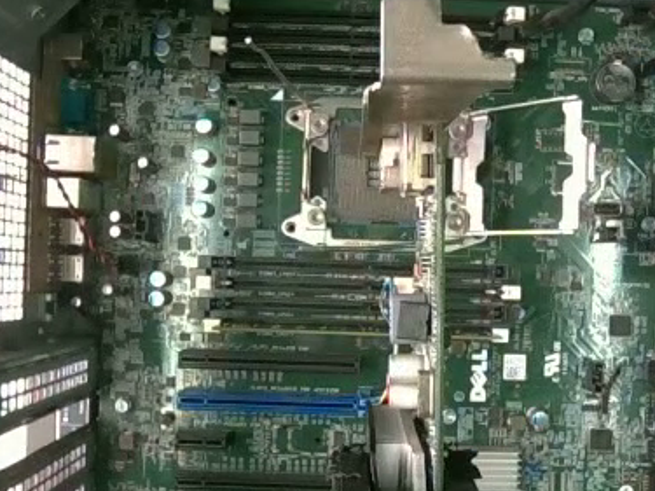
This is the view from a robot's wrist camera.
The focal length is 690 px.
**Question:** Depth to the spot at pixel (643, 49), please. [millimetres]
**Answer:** Depth: 342 mm.

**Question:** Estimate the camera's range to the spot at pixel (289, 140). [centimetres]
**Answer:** About 34.9 cm from the camera.

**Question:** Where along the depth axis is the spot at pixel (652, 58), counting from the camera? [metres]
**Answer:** It's 0.341 m away.

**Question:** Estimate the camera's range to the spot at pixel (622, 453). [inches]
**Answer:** About 13.1 in.

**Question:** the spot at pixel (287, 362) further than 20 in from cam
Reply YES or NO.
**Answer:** NO.

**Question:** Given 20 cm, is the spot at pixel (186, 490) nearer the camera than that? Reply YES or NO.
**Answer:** NO.

